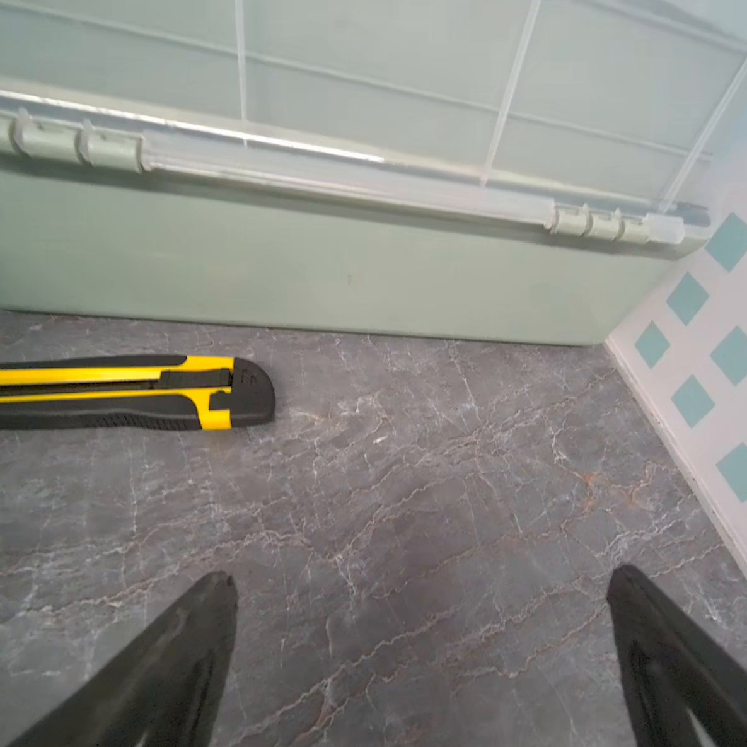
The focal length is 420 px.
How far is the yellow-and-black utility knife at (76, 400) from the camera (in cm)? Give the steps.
Physical size ≈ 3.3 cm
Endpoints: (76, 359), (76, 428)
Size in pixels = 428 − 359 = 69 px
Distance from the camera = focal length × physical size / size in pixels = 420 × 3.3 / 69 = 20.1 cm
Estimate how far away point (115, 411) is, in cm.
20.1
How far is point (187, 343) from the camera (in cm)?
25.1
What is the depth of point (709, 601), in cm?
22.3
